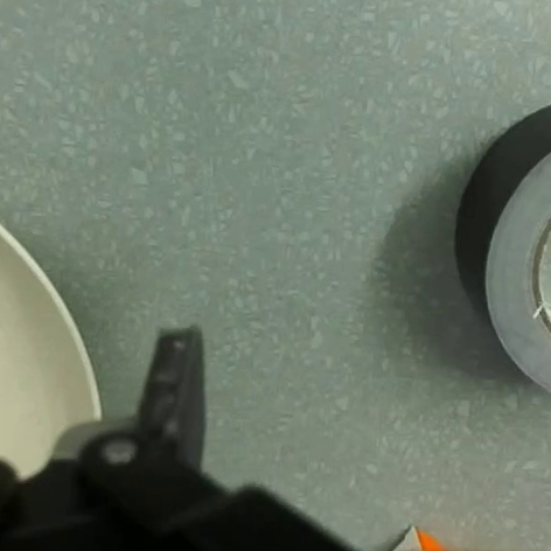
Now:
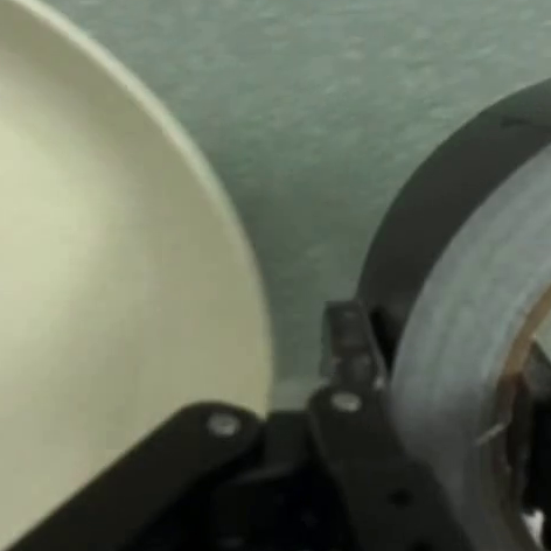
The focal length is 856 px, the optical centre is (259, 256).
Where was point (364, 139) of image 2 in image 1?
[203, 333]
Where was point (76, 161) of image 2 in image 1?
[8, 311]
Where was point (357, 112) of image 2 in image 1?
[200, 315]
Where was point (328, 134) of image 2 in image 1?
[179, 325]
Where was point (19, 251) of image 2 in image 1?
out of view
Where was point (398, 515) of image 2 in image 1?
on the gripper
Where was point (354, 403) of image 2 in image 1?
on the gripper
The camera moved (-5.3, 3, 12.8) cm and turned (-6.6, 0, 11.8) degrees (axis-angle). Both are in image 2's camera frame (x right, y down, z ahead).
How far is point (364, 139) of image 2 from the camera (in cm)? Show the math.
In image 1: (203, 333)
Lens distortion: small
Without the rotation = (203, 333) rotated by (6.6, 0, -11.8) degrees = (210, 245)
Parallax in x = 210 - 364 = -154 px
Pixels from centre = 210 - 259 = -49 px
Depth = (focal length * move right - pixels from centre * move ahead) / parallax = (856 * (-5.3) - (-49) * 12.8) / (-154) = (-4536.8 - (-627.2)) / (-154) = -3909.6 / (-154) = 25.4 cm
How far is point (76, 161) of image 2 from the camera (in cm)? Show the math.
In image 1: (8, 311)
Lens distortion: small
Without the rotation = (8, 311) rotated by (6.6, 0, -11.8) degrees = (15, 263)
Parallax in y = 263 - 161 = 102 px
Pixels from centre = 263 - 256 = 7 px
Depth = (focal length * move down - pixels from centre * move ahead) / parallax = (856 * 3 - 7 * 12.8) / 102 = (2568 - 89.6) / 102 = 2478.4 / 102 = 24.3 cm
